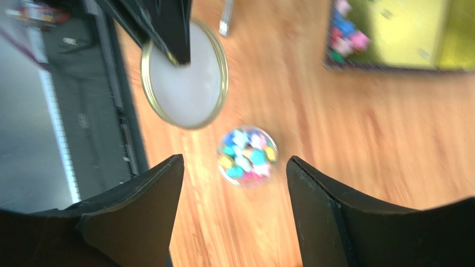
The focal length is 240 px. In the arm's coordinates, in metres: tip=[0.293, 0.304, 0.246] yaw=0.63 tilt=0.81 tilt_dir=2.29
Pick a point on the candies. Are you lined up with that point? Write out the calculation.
Candies: at (247, 155)
Spot straight below the gripper: (249, 135)
Gap right in the image ~ -0.003 m
Gap up in the image ~ -0.028 m
Image right, in the arm's axes = (cos(yaw), sin(yaw)) = (cos(0.63), sin(0.63)) = (0.808, 0.589)
Image up, in the arm's axes = (-sin(yaw), cos(yaw)) = (-0.589, 0.808)
Move = gap right * image right + gap up * image up = -0.003 * (0.808, 0.589) + (-0.028) * (-0.589, 0.808) = (0.014, -0.024) m
Goal = tip + move = (0.293, 0.304) + (0.014, -0.024) = (0.307, 0.280) m
Length of the move = sqrt(0.014**2 + (-0.024)**2) = 0.028 m
Lined up (within 0.02 m)? 0.028 >= 0.02, so no
